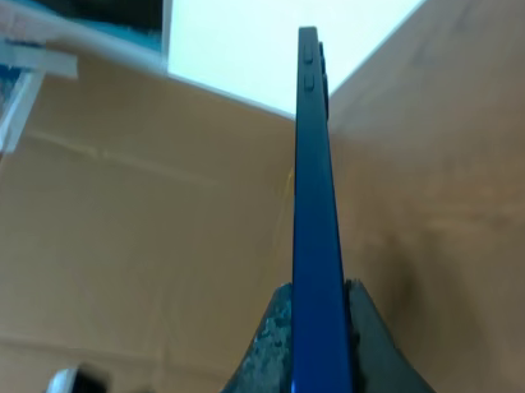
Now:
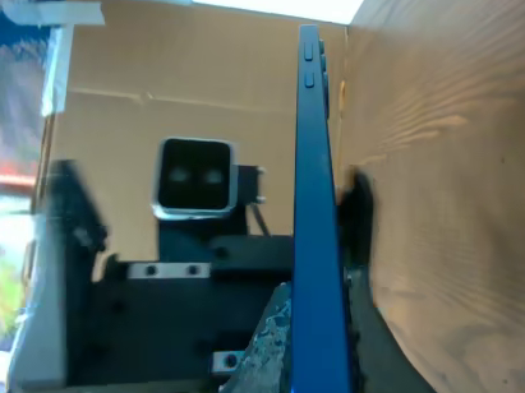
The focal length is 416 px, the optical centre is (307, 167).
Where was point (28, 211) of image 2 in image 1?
out of view
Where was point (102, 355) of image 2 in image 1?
moved
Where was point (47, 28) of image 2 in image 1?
[17, 71]
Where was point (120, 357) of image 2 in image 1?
moved
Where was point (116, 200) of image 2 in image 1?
[46, 250]
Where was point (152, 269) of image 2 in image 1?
moved
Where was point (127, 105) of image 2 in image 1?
[80, 157]
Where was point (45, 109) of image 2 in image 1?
out of view
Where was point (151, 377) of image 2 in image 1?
moved
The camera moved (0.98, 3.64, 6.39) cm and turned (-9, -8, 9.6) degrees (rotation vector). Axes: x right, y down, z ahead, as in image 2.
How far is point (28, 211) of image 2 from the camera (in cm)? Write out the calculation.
Match in image 1: out of view, so can't triangulate
Estimated depth ≈ 79.2 cm
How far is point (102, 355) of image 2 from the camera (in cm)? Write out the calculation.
Match in image 1: it moved, so can't triangulate
Estimated depth ≈ 15.5 cm
